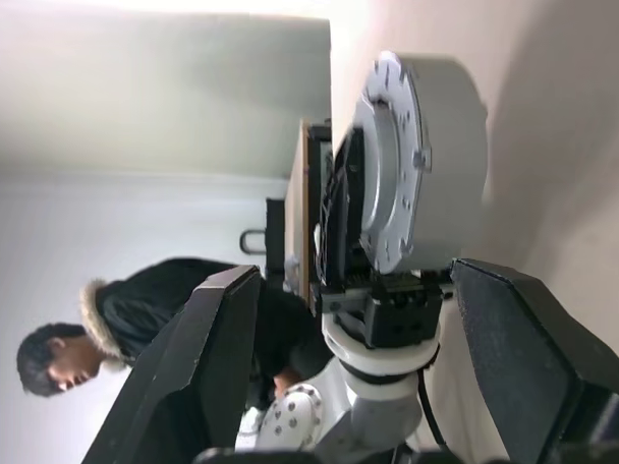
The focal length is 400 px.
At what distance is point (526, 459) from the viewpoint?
0.230 ft

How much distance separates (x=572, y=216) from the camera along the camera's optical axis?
0.493ft

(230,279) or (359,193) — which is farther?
(359,193)

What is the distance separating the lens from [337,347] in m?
0.212

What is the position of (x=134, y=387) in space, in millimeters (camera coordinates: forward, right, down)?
(60, -26, 23)

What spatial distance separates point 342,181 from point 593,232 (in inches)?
3.77

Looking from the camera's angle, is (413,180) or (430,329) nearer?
(413,180)

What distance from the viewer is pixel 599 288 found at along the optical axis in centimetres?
13.9

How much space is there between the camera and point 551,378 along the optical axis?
0.212 feet

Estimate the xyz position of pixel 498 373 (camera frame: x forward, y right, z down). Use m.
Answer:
(0.080, 0.038, 0.028)

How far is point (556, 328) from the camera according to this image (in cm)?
6.8

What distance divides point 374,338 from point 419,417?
0.300 feet

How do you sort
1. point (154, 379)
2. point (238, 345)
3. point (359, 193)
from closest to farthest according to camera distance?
point (154, 379), point (238, 345), point (359, 193)

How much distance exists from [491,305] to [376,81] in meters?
0.113

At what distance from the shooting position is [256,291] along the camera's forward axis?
97 mm

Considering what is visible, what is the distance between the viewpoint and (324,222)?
7.88 inches

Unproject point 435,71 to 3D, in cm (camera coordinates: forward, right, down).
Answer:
(14.1, 4.4, -5.7)

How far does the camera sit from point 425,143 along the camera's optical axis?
0.128 m

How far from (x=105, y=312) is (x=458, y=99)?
106.4 centimetres

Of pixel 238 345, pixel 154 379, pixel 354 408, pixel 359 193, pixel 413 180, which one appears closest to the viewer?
pixel 154 379

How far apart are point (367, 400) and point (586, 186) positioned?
0.152m
